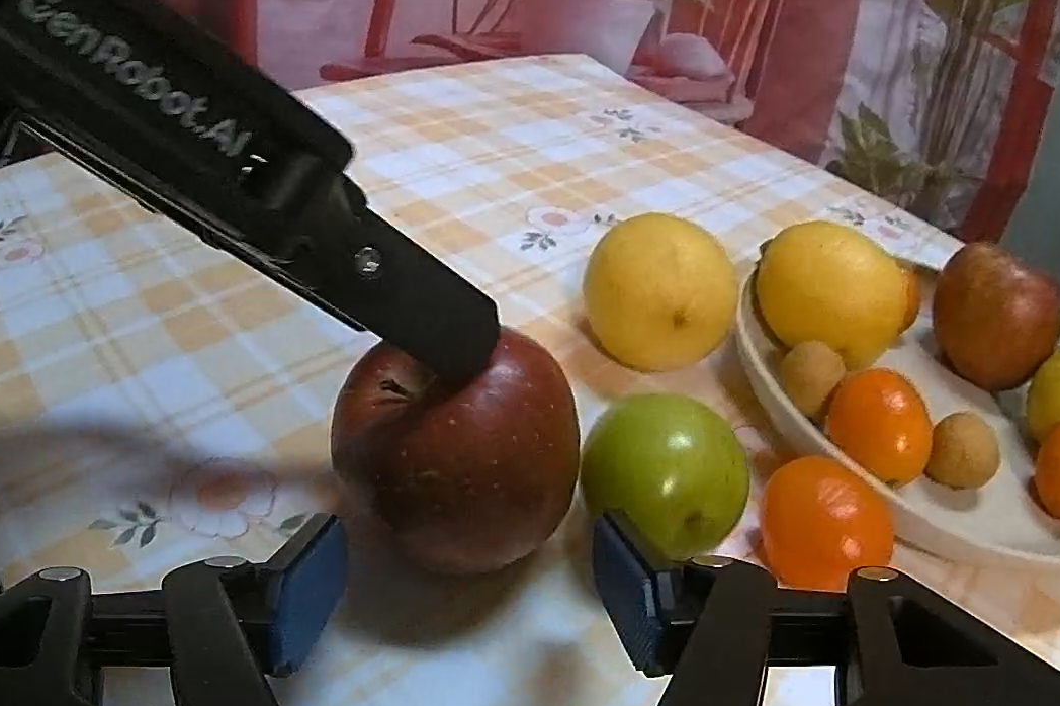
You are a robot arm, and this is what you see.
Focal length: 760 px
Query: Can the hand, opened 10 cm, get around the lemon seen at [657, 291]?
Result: Yes.
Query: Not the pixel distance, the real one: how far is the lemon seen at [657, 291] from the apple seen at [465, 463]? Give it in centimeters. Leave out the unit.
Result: 12.0
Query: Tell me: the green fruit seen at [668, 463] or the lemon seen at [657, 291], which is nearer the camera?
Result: green fruit
